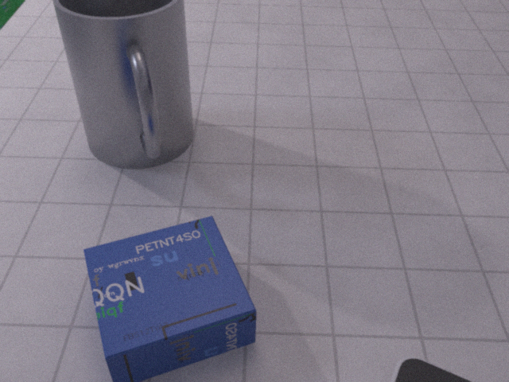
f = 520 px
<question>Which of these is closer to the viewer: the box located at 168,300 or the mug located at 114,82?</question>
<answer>Between the box located at 168,300 and the mug located at 114,82, the one closer to the camera is the box.</answer>
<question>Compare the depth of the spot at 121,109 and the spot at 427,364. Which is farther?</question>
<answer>Between the spot at 121,109 and the spot at 427,364, the one lying at greater depth is the spot at 121,109.</answer>
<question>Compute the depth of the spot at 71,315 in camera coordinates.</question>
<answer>The spot at 71,315 sits 0.280 metres from the camera.</answer>
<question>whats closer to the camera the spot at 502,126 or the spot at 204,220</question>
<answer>Looking at the spot at 502,126 and the spot at 204,220, what sits nearer the lens is the spot at 204,220.</answer>
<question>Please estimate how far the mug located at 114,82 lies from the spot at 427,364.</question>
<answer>The segment joining the mug located at 114,82 and the spot at 427,364 has a length of 0.239 metres.</answer>
